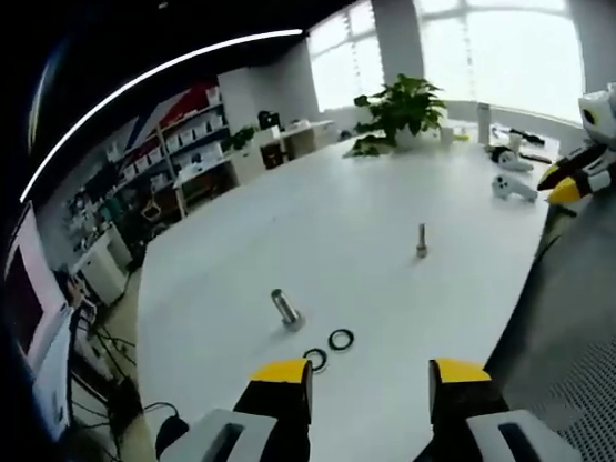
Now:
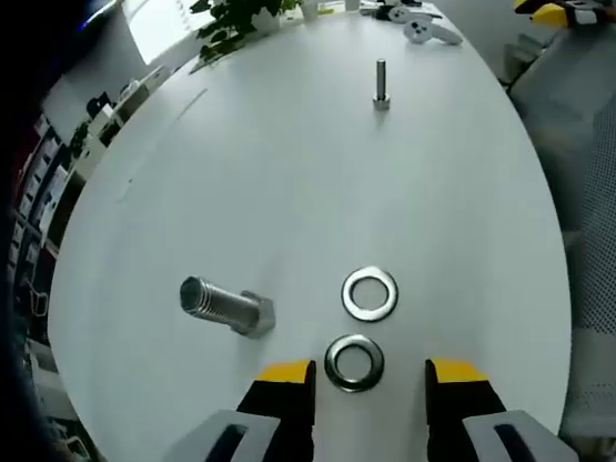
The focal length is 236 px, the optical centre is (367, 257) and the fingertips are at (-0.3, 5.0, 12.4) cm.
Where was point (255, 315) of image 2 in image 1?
[293, 320]
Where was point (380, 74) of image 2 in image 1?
[421, 232]
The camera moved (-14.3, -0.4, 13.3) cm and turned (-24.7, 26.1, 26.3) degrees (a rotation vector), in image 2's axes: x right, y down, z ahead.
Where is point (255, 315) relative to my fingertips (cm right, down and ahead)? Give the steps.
Same point in image 1: (293, 320)
Lens distortion: too large to triangulate
Depth by eye ≈ 13.1 cm
Right of the camera ≈ -6.9 cm
Down from the camera ≈ 3.6 cm
From the fingertips = (right, down, depth) - fingertips = (-6.9, 3.6, 13.1) - (-0.3, 5.0, 12.4) = (-6.6, -1.4, 0.7) cm
Would the fingertips close on that exact spot? no
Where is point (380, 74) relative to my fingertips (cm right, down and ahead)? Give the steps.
Same point in image 1: (421, 232)
Lens distortion: large, but it has little effect on this depth
Corrected for the turn = (421, 232) rotated by (24.7, -26.1, -26.3) degrees = (266, 118)
Disparity in x = 266 - 380 = -114 px
Pixels from centre = 266 - 367 = -101 px
Depth = (focal length · move right - pixels from centre · move ahead) / disparity = (236 · (-14.3) - (-101) · 13.3) / (-114) = (-3374.8 - (-1343.3)) / (-114) = -2031.5 / (-114) = 17.8 cm
Right of the camera ≈ 1.2 cm
Down from the camera ≈ -17.7 cm
From the fingertips = (right, down, depth) - fingertips = (1.2, -17.7, 17.8) - (-0.3, 5.0, 12.4) = (1.5, -22.7, 5.4) cm
Would the fingertips close on that exact spot? no
